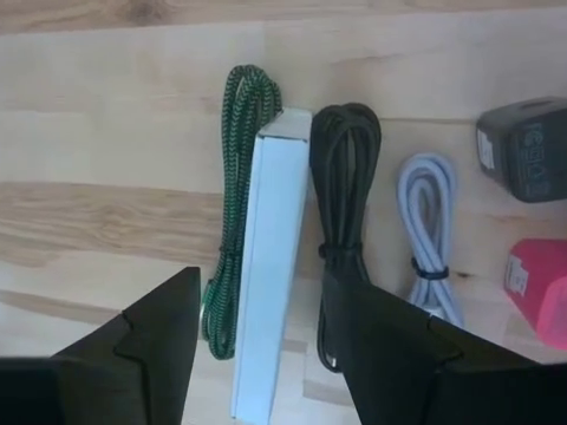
Query: Operator here: in the gripper camera, should I jog up or down to aim at the slim white cardboard box at column 281, row 141?
Result: Up
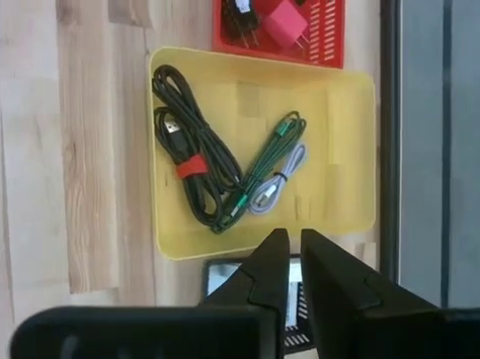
Query: Operator here: in the gripper camera, should I jog up or down to aim at the yellow bin at column 247, row 89?
Result: Up
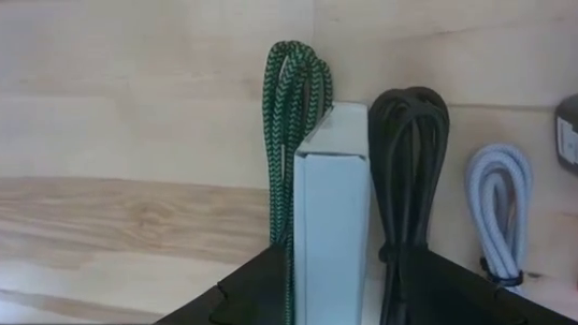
Query: Operator here: in the gripper camera, should I jog up or down to aim at the slim white cardboard box at column 319, row 194?
Result: Up
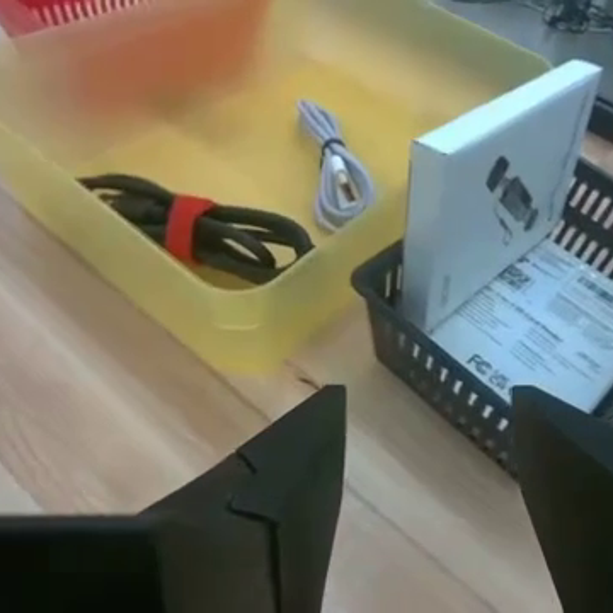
Query: Operator here: in the gripper camera, should I jog up or down to aim at the white box at column 496, row 160?
Result: Up
